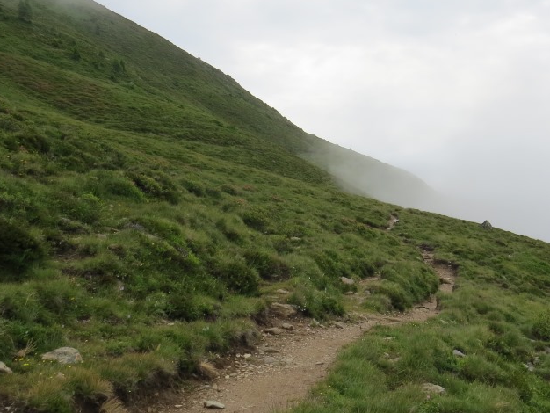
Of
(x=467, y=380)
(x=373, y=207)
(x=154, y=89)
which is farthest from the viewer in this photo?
(x=154, y=89)

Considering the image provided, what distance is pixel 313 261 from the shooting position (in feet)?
60.1

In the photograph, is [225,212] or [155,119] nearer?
[225,212]

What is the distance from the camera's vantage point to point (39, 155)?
17476 millimetres

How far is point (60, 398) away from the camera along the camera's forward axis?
21.6 ft

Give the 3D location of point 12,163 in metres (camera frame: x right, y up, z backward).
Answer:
(-8.41, 1.41, -15.51)

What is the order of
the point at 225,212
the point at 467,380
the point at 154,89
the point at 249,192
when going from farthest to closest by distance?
the point at 154,89
the point at 249,192
the point at 225,212
the point at 467,380

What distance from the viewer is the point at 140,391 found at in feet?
26.2

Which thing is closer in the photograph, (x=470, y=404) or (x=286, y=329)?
(x=470, y=404)

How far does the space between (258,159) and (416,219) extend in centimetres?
1706

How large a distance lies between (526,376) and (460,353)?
69.7 inches

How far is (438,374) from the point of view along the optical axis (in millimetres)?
10486

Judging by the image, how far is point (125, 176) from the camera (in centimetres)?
1862

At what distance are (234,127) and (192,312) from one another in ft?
157

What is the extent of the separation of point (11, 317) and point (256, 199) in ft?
63.5

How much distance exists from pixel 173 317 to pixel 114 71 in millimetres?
57693

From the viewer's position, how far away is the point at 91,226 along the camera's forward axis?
13807 millimetres

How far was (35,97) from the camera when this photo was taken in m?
41.4

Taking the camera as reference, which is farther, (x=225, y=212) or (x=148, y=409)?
(x=225, y=212)

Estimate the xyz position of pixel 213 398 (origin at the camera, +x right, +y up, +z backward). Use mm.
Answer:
(-1135, -3620, -8699)

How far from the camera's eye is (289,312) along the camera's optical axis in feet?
45.8

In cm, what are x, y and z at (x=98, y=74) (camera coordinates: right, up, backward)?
(-2160, 1641, -5850)

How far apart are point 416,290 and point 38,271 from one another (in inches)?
603
